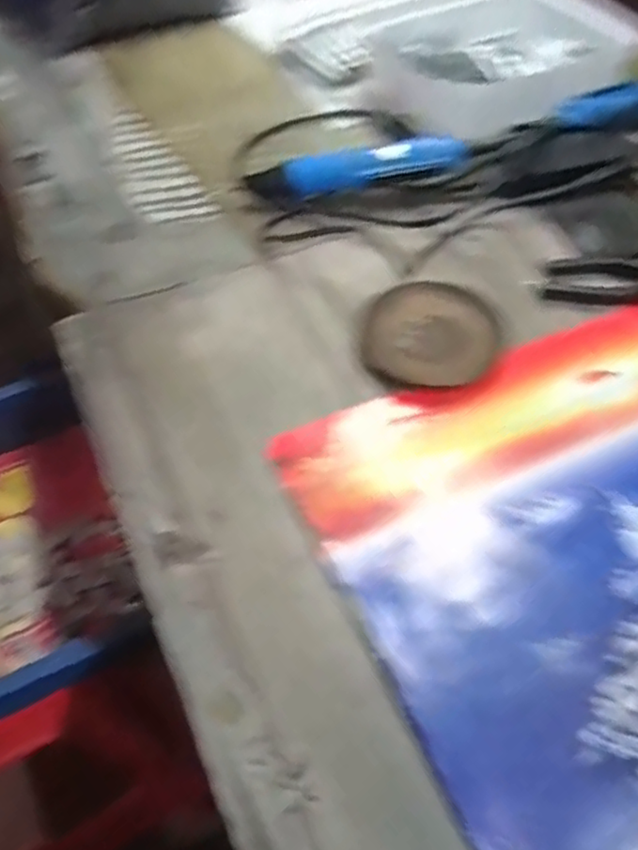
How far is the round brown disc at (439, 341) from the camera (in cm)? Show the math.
Endpoints: (358, 336), (502, 336)
Actual span ≈ 11.6 cm
Span in pixels = 502 − 358 = 144 px
Focal length ≈ 650 px
Distance from the camera = focal length × actual span / span in pixels = 650 × 11.6 / 144 = 52.4 cm
